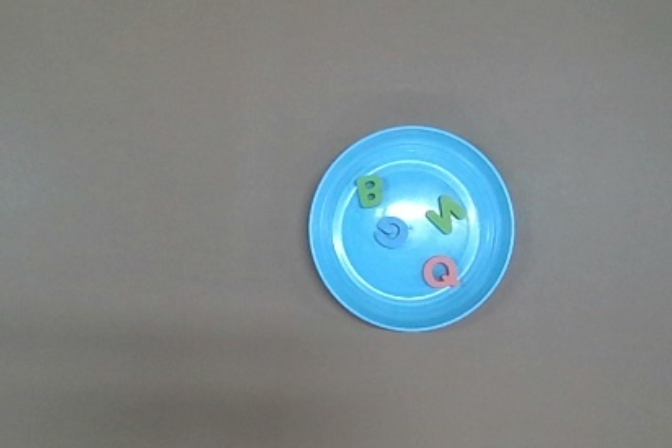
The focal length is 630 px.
Input: Grasp planning: width of the blue plate? No need to be exact.
Output: around 20 cm
Input: If I'm looking through this camera, how far away is the blue plate? No need to be exact.
Output: around 62 cm
